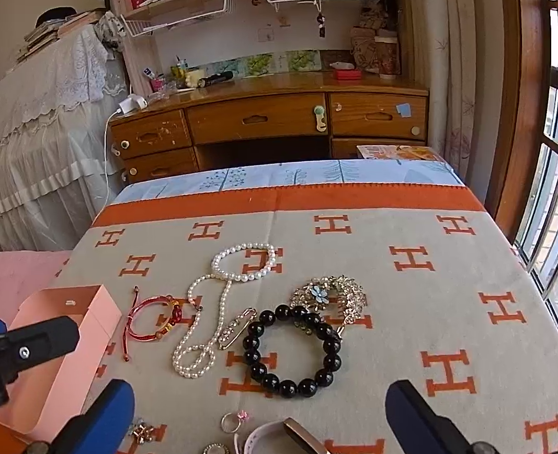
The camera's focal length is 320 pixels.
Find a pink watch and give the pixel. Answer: (305,440)
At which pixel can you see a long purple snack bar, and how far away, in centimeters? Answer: No long purple snack bar in view, so I can't say.
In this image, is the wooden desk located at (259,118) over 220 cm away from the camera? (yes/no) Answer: No
